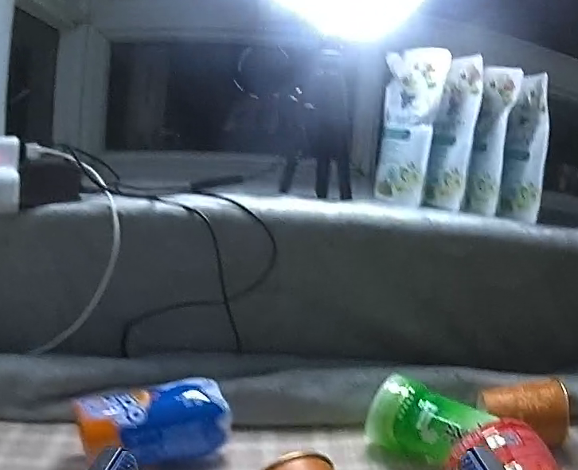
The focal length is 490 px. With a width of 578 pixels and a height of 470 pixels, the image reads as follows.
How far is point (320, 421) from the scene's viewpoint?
0.440m

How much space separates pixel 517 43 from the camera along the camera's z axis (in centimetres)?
121.8

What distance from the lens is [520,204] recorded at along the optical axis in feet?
2.217

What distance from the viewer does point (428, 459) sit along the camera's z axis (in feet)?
1.239

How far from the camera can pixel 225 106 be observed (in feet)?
4.011

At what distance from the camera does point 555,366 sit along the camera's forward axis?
0.532m

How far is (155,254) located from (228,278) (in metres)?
0.073

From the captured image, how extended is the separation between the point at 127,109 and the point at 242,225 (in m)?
0.883

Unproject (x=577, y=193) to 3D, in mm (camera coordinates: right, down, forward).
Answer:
(912, -166, 1373)

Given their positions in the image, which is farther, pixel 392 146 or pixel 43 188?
pixel 392 146

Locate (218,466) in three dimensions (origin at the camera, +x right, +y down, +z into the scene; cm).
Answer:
(-6.0, 19.2, 37.6)

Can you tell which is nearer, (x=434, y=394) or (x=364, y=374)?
(x=434, y=394)

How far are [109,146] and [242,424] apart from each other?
96.6cm

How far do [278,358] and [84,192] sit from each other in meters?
0.259

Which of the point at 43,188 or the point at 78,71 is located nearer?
the point at 43,188

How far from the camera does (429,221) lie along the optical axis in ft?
1.594

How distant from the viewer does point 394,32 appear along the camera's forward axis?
118.1 cm
